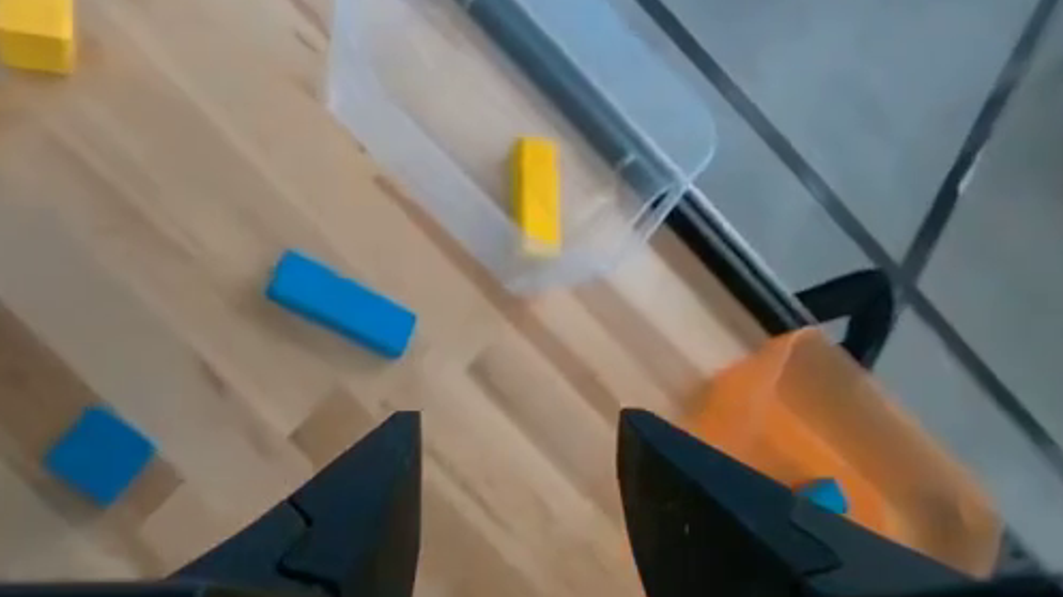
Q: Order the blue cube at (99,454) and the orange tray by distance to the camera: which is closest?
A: Looking at the blue cube at (99,454) and the orange tray, what sits nearer the lens is the blue cube.
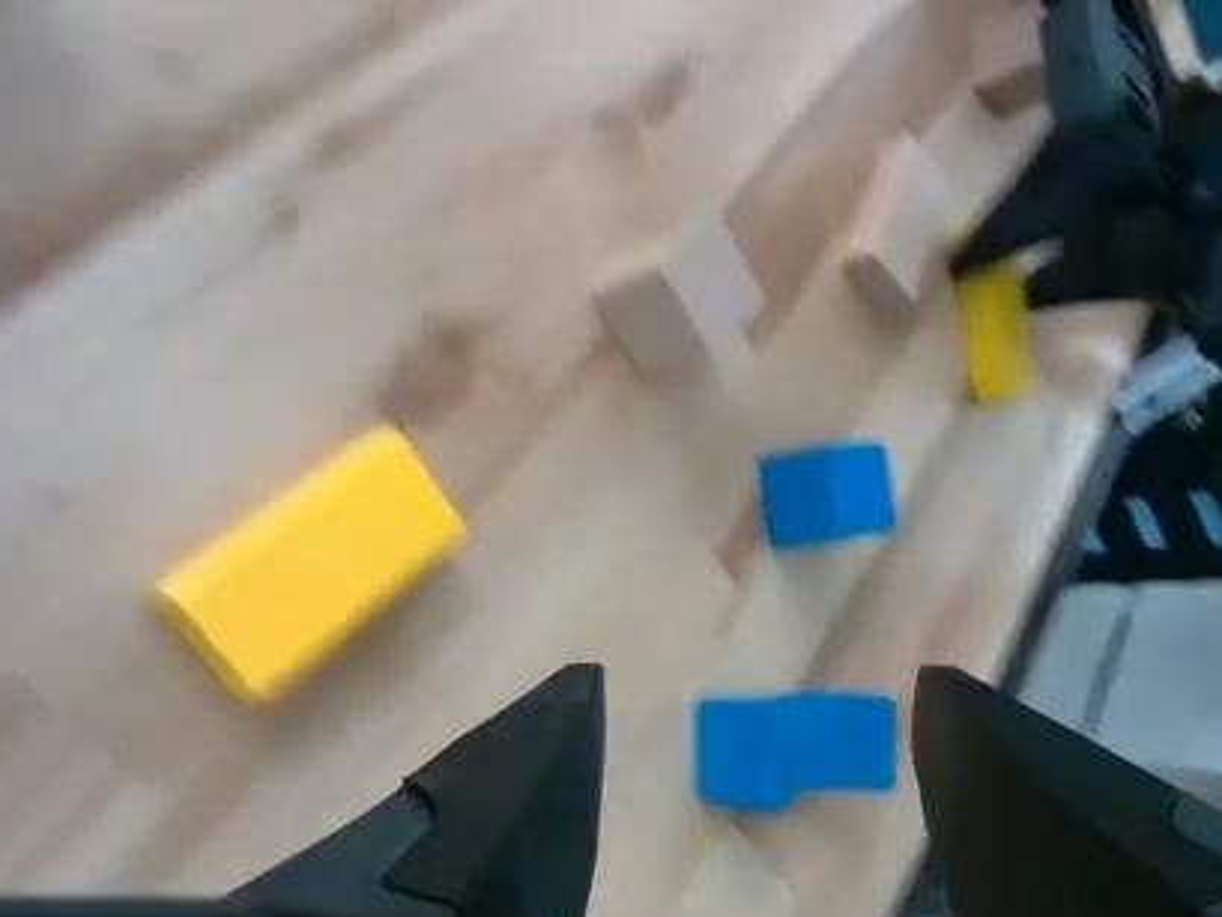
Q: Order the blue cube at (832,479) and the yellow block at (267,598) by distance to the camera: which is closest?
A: Looking at the blue cube at (832,479) and the yellow block at (267,598), what sits nearer the lens is the yellow block.
